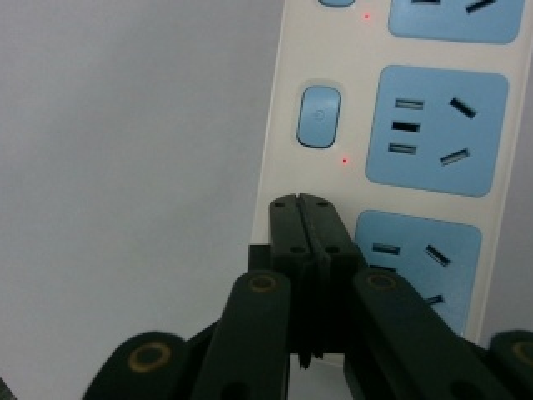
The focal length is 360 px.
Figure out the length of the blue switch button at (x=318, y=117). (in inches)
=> 0.7 inches
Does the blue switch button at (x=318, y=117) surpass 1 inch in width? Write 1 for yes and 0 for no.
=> 0
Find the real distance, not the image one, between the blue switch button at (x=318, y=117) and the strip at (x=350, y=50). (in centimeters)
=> 2.1 centimeters
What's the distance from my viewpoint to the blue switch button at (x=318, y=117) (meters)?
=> 0.109 meters
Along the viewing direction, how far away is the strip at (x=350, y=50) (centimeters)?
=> 10.6 centimeters
